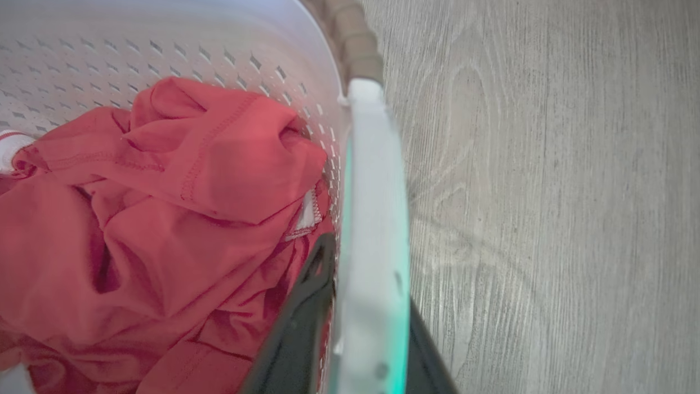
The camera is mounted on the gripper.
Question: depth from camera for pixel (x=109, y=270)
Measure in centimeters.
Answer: 14.2

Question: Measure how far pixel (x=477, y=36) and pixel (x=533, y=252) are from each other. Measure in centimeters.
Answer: 19.8

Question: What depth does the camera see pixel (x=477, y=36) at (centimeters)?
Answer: 25.4

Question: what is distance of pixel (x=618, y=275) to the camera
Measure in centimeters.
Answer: 22.6

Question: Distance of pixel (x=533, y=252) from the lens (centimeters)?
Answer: 23.1

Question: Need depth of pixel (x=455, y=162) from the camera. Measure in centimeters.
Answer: 24.2

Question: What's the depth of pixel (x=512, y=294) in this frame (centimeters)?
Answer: 22.8

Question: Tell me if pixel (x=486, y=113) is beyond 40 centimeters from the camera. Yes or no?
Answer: No

